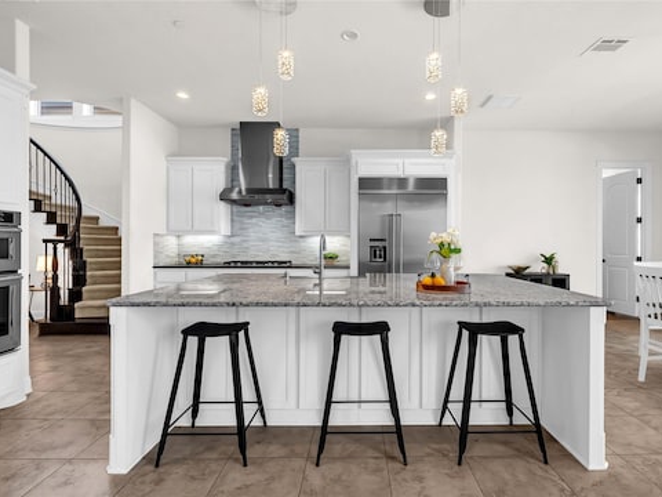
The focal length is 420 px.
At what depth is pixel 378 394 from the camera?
104 inches

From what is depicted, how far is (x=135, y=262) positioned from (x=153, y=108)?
193cm

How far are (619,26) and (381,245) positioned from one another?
320cm

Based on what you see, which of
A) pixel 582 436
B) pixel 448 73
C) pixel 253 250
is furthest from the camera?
pixel 253 250

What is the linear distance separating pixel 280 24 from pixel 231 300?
2.25 m

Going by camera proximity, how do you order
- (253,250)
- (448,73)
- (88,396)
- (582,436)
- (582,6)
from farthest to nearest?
(253,250) → (448,73) → (88,396) → (582,6) → (582,436)

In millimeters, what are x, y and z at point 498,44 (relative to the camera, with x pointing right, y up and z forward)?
(1410, 1704, 3423)

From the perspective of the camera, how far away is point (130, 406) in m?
2.30

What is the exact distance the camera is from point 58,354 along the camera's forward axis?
4.66m

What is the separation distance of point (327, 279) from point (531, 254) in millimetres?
4165

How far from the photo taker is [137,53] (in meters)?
3.87

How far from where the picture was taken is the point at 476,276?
11.3ft

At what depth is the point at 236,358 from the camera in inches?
89.8

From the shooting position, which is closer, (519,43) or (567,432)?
(567,432)

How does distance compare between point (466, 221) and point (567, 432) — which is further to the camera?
point (466, 221)

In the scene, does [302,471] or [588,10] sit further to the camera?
[588,10]

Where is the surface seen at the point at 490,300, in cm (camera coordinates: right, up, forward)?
(84, -27, 213)

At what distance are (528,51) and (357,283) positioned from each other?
8.38 ft

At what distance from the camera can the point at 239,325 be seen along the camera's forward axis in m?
2.41

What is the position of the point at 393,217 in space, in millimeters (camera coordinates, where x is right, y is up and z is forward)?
(809, 394, 5274)

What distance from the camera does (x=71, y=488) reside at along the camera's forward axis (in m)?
2.14

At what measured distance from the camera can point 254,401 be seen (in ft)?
8.81

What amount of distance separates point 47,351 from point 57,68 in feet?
9.57
